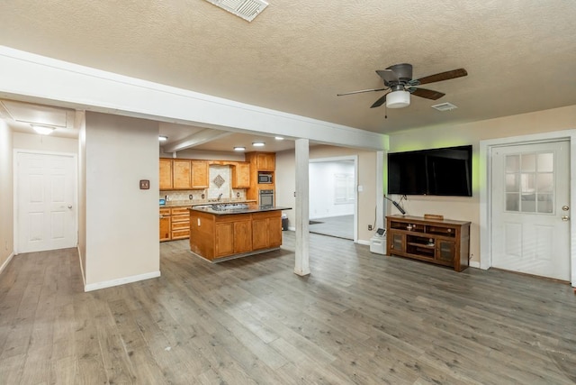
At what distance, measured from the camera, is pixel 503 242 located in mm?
4449

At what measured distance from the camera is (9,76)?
2072mm

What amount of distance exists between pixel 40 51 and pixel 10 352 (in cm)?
248

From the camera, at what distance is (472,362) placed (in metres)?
2.17

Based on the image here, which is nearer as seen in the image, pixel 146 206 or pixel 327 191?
pixel 146 206

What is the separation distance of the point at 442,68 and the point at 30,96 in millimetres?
3473

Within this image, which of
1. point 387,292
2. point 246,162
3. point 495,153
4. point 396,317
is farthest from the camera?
point 246,162

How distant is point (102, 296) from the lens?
343 centimetres

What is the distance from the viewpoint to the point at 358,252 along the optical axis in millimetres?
5609

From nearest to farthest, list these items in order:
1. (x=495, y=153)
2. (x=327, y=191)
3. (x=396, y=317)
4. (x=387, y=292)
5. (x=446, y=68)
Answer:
1. (x=446, y=68)
2. (x=396, y=317)
3. (x=387, y=292)
4. (x=495, y=153)
5. (x=327, y=191)

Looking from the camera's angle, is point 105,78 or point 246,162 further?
point 246,162

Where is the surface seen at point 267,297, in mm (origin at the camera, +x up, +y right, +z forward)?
(-1318, -253, 3400)

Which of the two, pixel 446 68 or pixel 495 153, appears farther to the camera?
pixel 495 153

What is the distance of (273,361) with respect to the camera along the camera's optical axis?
2.19m

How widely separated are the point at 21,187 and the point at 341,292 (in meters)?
6.50

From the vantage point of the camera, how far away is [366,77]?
2.65m

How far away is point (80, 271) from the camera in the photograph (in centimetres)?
438

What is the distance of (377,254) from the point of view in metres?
5.41

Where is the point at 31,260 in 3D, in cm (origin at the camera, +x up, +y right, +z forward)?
(-124, -472, 501)

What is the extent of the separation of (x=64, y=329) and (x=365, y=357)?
286 centimetres

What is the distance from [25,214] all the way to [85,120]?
3.61m

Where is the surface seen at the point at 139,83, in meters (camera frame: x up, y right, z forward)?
(1.07, -1.45, 2.66)

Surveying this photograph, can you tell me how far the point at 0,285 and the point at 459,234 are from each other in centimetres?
678
